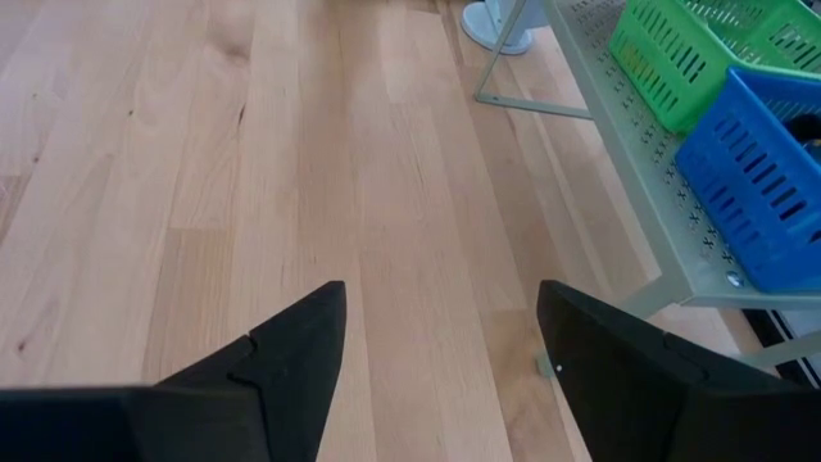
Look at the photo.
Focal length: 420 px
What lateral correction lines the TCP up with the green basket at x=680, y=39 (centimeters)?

15.2 cm right

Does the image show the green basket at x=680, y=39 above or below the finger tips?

above

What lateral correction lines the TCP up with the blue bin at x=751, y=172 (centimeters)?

15.8 cm right

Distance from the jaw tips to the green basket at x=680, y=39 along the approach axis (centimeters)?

around 17.7 cm

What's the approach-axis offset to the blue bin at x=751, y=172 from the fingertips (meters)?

around 0.105 m

